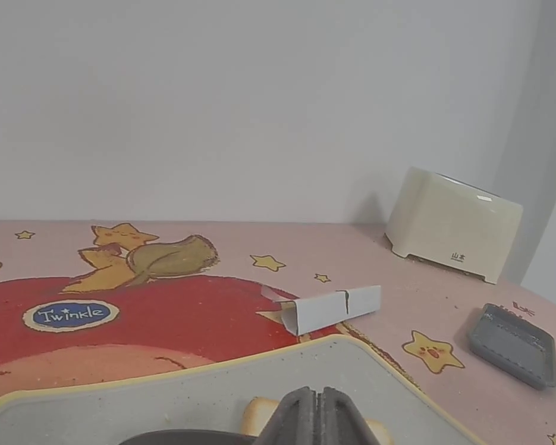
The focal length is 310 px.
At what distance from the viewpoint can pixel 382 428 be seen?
0.469 ft

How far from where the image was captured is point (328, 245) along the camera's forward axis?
0.46 m

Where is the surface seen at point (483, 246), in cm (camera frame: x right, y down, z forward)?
(36.6, 4.1, 48.3)

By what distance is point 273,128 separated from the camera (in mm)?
446

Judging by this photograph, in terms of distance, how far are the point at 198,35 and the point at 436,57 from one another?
1.826 feet

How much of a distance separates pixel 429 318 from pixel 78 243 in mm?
378

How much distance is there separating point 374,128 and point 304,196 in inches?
8.00

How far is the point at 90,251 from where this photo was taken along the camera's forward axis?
271 mm

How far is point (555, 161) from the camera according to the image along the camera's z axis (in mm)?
928

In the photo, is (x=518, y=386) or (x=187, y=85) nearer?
(x=518, y=386)

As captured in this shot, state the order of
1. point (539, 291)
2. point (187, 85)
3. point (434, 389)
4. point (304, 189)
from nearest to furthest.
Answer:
point (434, 389) < point (187, 85) < point (304, 189) < point (539, 291)

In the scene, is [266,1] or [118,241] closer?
[118,241]

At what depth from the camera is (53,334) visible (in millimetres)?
166

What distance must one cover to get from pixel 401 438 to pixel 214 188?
36.0 centimetres

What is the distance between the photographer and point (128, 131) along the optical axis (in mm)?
329

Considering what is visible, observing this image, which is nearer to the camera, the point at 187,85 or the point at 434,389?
the point at 434,389

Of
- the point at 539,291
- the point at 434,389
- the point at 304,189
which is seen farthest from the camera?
the point at 539,291

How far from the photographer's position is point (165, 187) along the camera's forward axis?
37.9 cm

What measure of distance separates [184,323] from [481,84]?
100.7 cm

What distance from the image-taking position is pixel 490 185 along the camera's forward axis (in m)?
1.10

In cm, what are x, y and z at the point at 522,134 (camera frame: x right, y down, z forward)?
(100.7, -37.8, 103.2)

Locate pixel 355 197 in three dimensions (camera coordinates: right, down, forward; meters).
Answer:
(0.158, -0.052, 0.617)

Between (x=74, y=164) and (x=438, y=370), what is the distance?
413 mm
